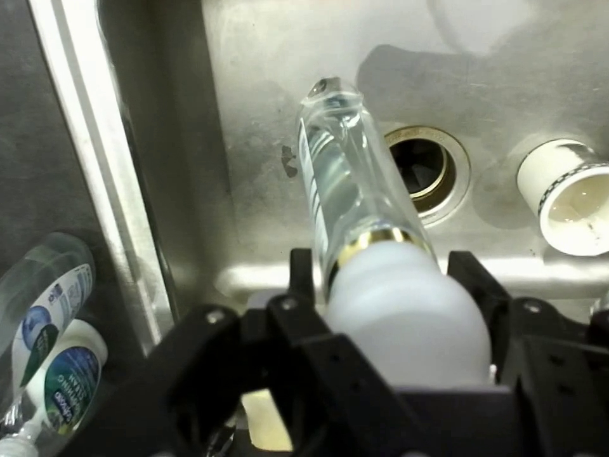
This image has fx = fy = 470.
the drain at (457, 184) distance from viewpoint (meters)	0.49
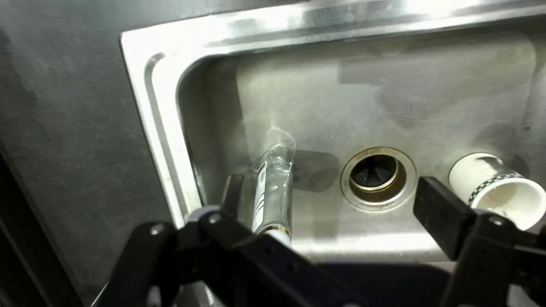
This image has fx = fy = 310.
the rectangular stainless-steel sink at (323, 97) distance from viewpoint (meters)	0.44
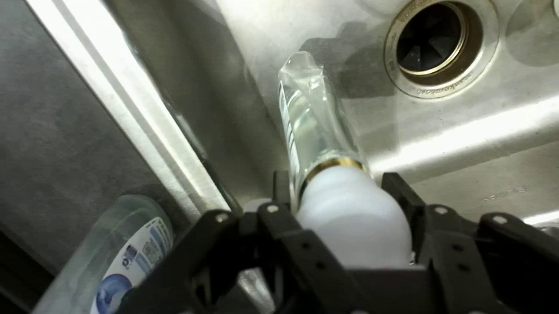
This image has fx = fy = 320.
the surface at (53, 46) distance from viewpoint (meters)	0.22
